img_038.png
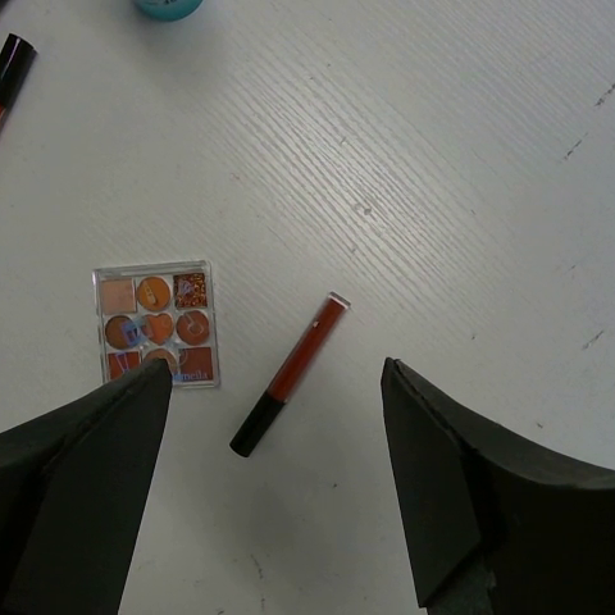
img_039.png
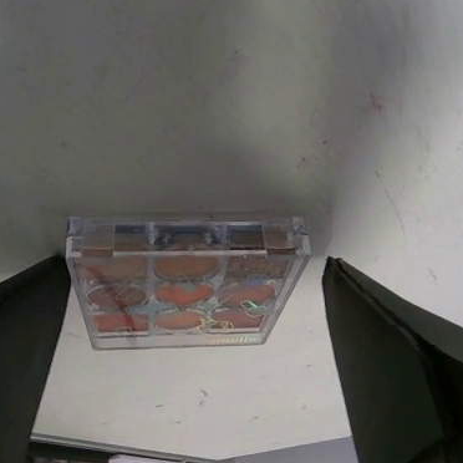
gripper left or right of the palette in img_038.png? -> Right
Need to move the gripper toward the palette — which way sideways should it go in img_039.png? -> Left
